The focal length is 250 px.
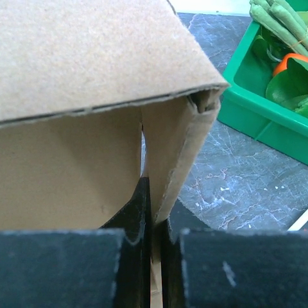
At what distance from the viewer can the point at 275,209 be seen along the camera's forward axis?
0.246 m

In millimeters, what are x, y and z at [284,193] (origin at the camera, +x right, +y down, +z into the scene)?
(135, 42, 256)

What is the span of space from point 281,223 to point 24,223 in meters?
0.229

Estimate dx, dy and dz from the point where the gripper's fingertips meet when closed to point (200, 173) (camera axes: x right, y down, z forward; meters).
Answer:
(0.046, 0.001, 0.105)

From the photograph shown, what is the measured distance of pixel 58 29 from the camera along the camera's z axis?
6.7 centimetres

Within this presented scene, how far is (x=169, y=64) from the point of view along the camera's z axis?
2.38 inches

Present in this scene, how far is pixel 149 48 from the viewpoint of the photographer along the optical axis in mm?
64

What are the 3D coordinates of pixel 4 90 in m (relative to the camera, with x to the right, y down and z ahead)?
(-0.032, -0.013, 0.053)

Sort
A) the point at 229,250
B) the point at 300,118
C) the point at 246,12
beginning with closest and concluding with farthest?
the point at 229,250 < the point at 300,118 < the point at 246,12

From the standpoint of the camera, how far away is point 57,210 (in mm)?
194

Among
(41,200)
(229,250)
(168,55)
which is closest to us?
(229,250)

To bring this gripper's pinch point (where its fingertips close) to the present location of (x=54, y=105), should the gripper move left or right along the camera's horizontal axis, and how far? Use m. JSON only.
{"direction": "left", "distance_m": 0.021}

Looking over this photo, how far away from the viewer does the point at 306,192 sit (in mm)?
260

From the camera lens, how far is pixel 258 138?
276 millimetres

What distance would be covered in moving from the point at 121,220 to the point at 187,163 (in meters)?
0.034

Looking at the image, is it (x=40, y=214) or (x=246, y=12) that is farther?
(x=246, y=12)

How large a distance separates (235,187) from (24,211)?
191mm

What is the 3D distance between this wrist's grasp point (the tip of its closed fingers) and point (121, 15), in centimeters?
9.7

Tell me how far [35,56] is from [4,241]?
44mm

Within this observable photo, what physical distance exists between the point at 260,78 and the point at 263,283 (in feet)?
1.141

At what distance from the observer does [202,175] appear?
25.4cm

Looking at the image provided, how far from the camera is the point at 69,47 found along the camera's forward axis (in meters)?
0.063

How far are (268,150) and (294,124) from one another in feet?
0.195

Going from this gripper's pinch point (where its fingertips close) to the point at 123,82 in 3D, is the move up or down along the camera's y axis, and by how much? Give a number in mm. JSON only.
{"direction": "up", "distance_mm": 35}

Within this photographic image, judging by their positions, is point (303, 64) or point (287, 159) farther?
point (287, 159)

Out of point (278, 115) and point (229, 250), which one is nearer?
point (229, 250)

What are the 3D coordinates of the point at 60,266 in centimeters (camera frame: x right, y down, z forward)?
(-1.2, 1.4, 3.1)
